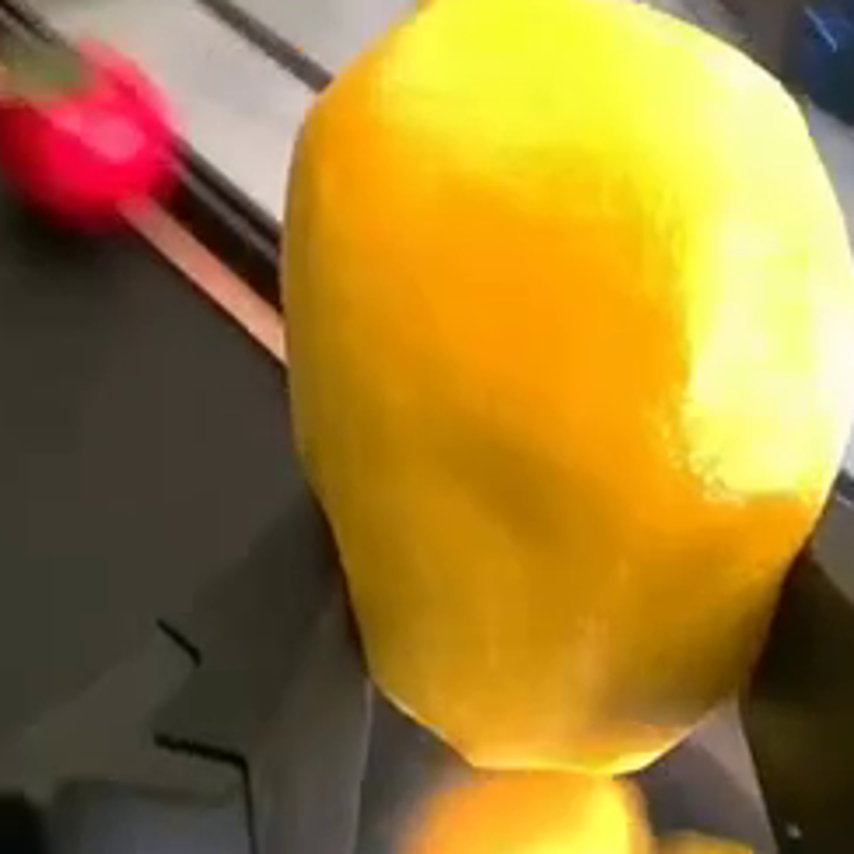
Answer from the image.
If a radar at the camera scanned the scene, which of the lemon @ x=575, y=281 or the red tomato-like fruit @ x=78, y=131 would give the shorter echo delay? the lemon
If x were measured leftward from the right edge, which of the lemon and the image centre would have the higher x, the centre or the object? the centre
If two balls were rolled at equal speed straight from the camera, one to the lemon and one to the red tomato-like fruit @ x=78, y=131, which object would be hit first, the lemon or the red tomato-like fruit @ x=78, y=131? the lemon
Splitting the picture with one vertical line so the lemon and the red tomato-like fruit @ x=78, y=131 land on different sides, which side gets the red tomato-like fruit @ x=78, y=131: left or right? left
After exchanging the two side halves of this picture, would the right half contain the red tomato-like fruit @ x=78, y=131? yes
